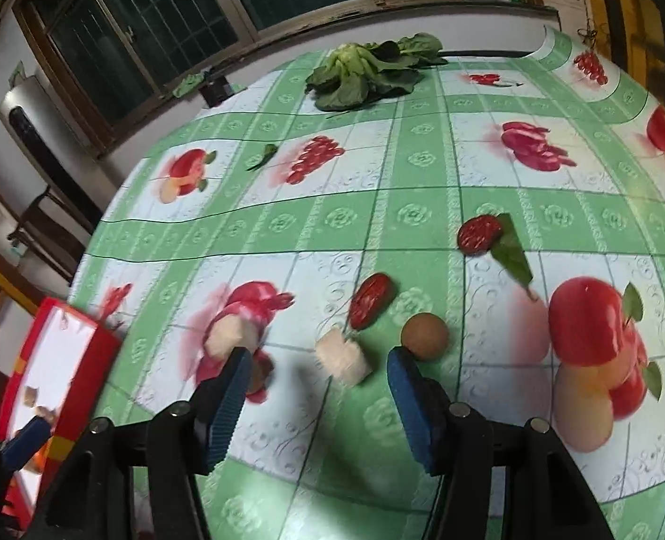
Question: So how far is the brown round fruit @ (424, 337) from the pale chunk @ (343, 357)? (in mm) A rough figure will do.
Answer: Approximately 35 millimeters.

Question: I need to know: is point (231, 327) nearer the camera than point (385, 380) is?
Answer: No

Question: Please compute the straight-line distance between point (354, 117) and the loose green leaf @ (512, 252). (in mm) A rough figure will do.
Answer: I'd say 259 millimeters.

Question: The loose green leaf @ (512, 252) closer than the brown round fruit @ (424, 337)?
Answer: No

